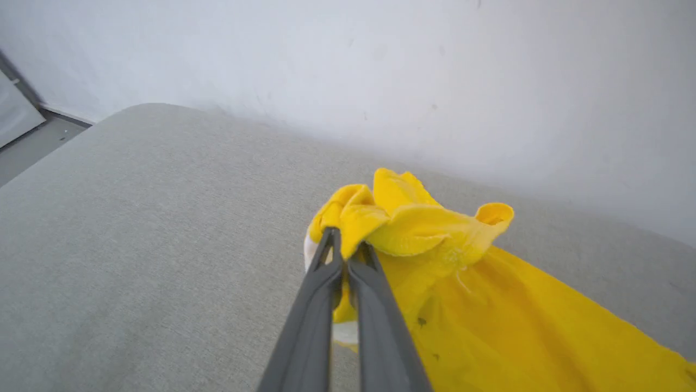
Quick one: depth of pixel (609, 305)?
a: 25.6 cm
b: 14.7 cm
a: 25.6 cm
Give me the depth of pixel (193, 124).
a: 49.4 cm
b: 83.0 cm
c: 29.4 cm
d: 17.5 cm
a: 49.4 cm
Find which of pixel (113, 357) and pixel (91, 245) lies farther from the camera.
a: pixel (91, 245)
b: pixel (113, 357)
a: pixel (91, 245)
Depth to pixel (59, 349), please.
a: 51.0 cm
b: 24.5 cm
b: 24.5 cm
Guess how far pixel (628, 86) is from the lens.
a: 15.2 cm
b: 31.5 cm
b: 31.5 cm
Give the depth of pixel (535, 250) relative to the camera.
a: 61.6 cm
b: 29.8 cm
b: 29.8 cm
